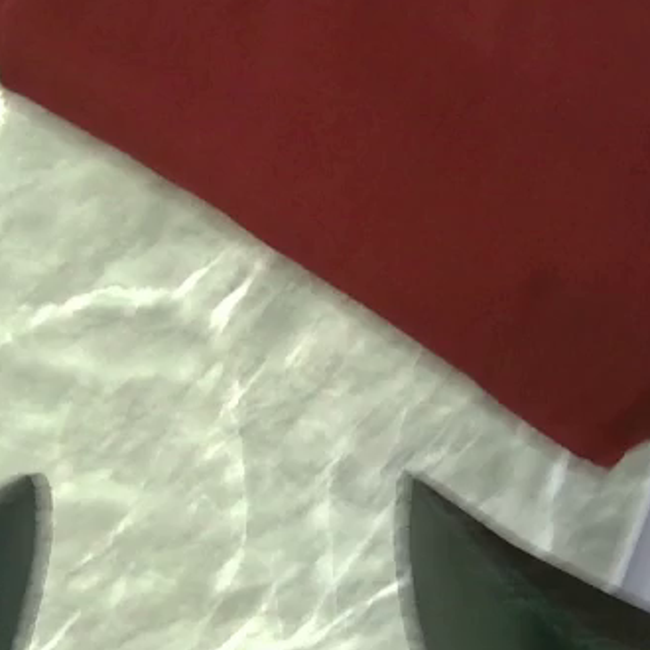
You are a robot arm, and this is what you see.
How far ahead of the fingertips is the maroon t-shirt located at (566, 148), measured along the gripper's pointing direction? 146 mm
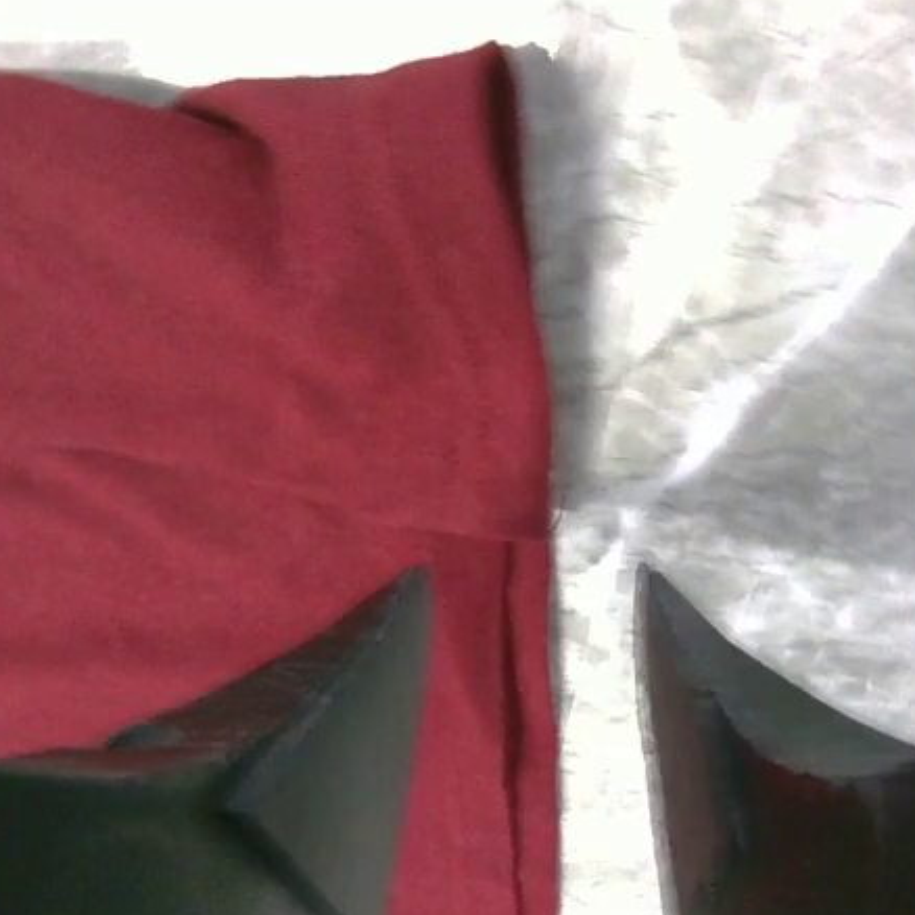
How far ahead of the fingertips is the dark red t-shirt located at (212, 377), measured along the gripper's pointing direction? 43 mm
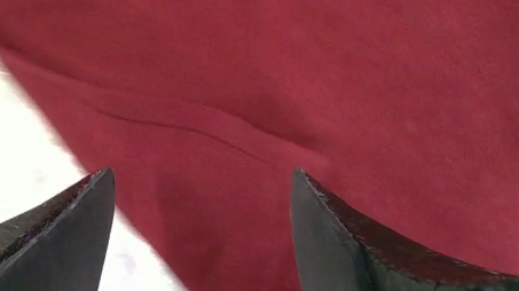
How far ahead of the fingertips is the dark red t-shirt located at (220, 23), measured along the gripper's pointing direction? 56 mm
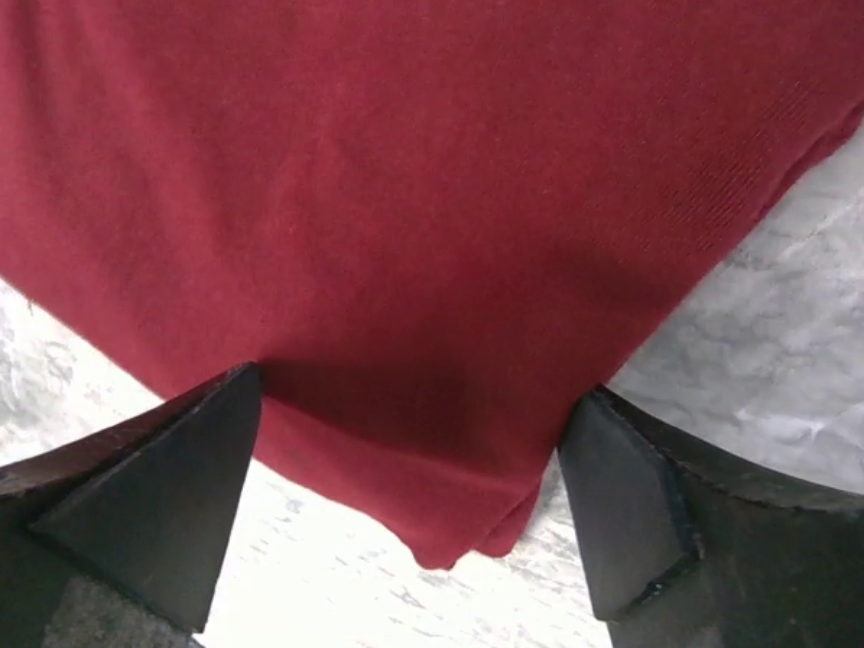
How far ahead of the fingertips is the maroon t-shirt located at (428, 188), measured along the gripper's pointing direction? 15 mm
